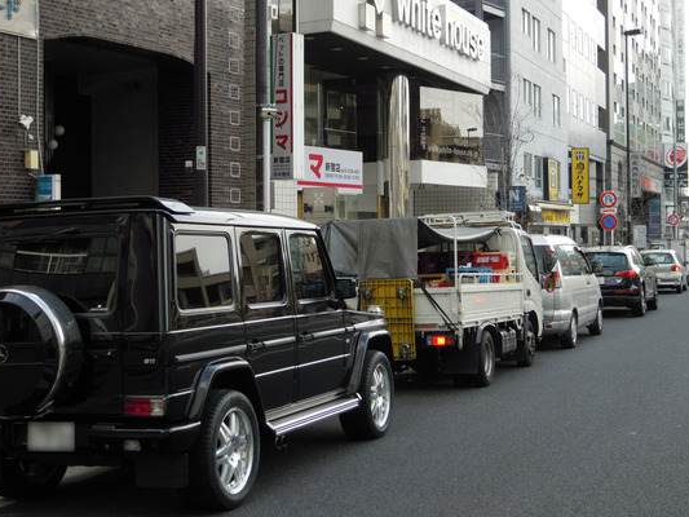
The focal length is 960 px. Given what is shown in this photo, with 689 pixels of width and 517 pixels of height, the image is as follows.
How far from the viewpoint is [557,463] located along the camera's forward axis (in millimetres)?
7501

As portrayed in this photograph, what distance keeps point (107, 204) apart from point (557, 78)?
45.7 meters

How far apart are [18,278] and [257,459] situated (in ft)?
6.54

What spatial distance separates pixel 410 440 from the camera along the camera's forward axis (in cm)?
871

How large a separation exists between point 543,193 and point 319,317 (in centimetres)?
3996

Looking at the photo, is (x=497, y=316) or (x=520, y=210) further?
(x=520, y=210)

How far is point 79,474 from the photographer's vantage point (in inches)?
298

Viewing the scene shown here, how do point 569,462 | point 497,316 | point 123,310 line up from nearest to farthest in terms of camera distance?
1. point 123,310
2. point 569,462
3. point 497,316

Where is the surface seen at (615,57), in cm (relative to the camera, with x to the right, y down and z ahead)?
(1893, -1402, 6679)

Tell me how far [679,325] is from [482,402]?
11290mm

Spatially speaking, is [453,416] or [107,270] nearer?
[107,270]

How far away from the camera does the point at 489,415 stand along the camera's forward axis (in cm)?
993

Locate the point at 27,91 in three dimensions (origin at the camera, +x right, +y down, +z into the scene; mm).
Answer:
(-5230, -2765, 15928)

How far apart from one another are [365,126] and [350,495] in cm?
2453

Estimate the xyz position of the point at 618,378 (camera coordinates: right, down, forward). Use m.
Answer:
(3.60, 1.57, 12.58)

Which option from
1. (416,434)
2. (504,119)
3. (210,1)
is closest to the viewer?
(416,434)

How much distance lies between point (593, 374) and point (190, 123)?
11.3m

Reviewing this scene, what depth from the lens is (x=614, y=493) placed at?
6.55 meters

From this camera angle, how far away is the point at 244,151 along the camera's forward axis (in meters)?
21.5

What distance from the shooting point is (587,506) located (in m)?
6.22

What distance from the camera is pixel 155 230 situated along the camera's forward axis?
19.6 feet

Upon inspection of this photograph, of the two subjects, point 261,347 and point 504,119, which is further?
point 504,119

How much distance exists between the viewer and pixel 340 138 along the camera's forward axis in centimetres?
2957
